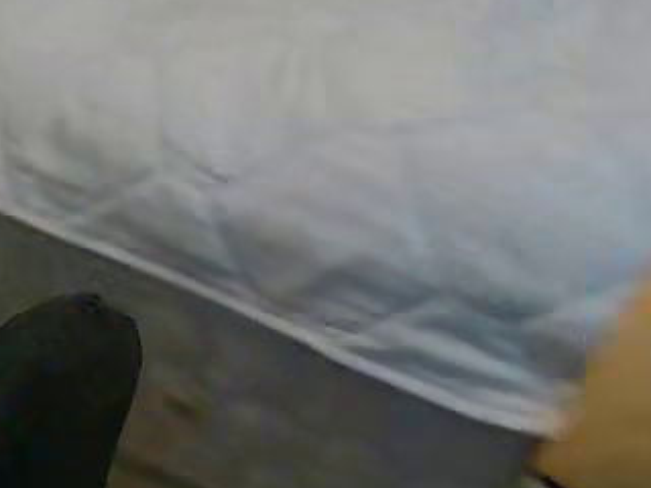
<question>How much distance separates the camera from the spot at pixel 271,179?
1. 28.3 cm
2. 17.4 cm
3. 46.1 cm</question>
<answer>3. 46.1 cm</answer>
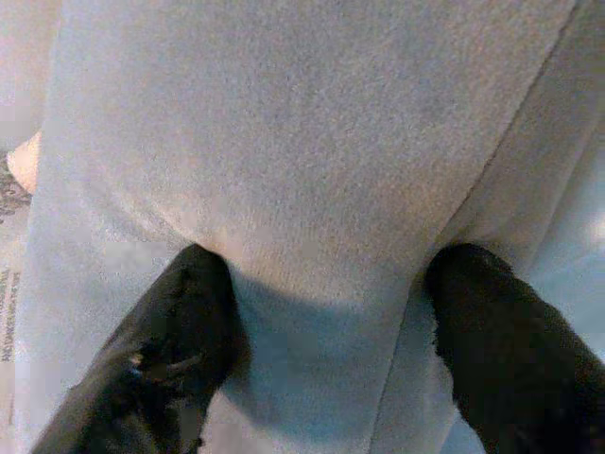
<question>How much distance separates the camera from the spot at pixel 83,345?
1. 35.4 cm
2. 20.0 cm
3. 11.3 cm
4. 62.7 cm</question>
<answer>3. 11.3 cm</answer>
